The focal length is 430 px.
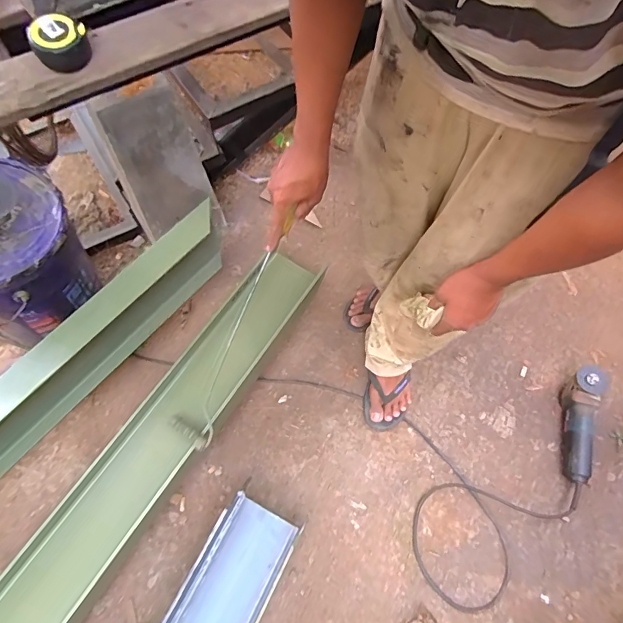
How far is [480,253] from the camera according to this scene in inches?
23.49

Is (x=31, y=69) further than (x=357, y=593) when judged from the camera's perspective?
No

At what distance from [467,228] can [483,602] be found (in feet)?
2.535

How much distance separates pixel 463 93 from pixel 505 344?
2.704ft

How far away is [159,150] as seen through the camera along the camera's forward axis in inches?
40.36

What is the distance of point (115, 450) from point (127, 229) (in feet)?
2.298

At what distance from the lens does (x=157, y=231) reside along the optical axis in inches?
45.65

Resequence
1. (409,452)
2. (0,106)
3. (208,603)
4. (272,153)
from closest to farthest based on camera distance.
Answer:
1. (0,106)
2. (208,603)
3. (409,452)
4. (272,153)

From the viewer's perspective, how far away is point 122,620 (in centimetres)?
86.7

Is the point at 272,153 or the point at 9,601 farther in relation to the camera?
the point at 272,153

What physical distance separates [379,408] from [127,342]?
2.045ft

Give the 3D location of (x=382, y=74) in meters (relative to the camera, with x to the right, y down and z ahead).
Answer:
(0.093, -0.310, 0.571)

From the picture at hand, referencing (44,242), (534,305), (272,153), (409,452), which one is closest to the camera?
(44,242)

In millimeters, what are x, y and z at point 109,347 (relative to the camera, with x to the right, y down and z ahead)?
(-467, 85, 1005)

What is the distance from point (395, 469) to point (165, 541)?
532mm

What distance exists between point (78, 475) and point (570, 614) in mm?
1105

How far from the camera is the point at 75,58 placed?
2.219 ft

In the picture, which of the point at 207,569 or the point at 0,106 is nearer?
the point at 0,106

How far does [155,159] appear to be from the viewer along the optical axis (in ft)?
3.383

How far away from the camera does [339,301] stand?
48.42 inches

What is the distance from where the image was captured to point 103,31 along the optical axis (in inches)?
27.76

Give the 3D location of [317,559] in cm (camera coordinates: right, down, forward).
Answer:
(1.3, 52.8, 90.3)

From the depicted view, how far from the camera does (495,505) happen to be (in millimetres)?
953
